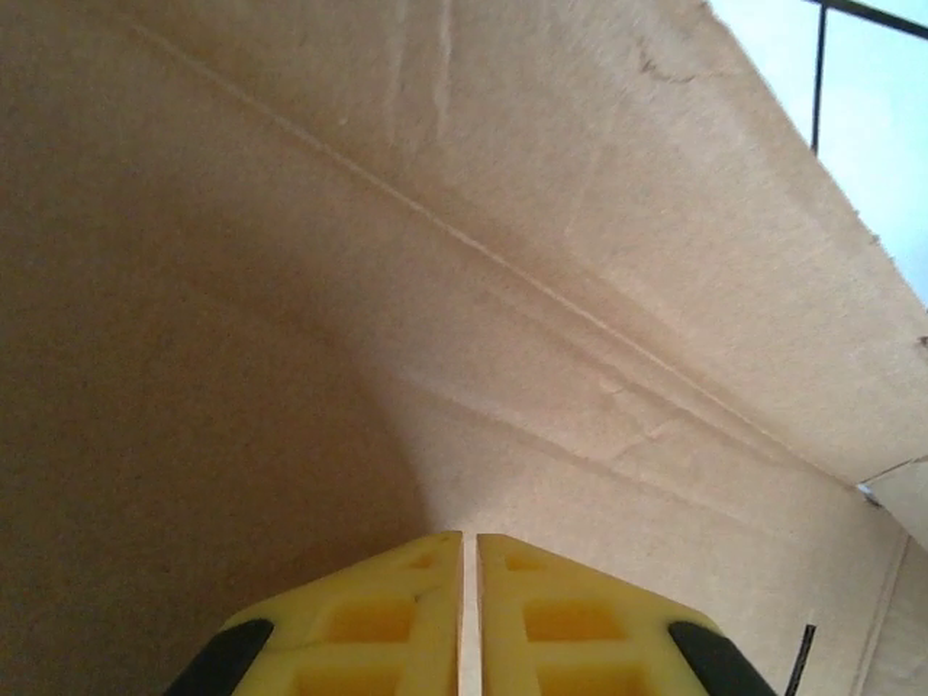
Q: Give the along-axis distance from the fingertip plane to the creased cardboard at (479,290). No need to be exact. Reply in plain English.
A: Close to 0.03 m.
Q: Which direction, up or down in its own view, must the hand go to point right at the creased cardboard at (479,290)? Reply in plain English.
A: That's a move up.
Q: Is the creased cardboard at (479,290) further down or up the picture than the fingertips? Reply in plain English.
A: In the picture, the creased cardboard at (479,290) appears further up.
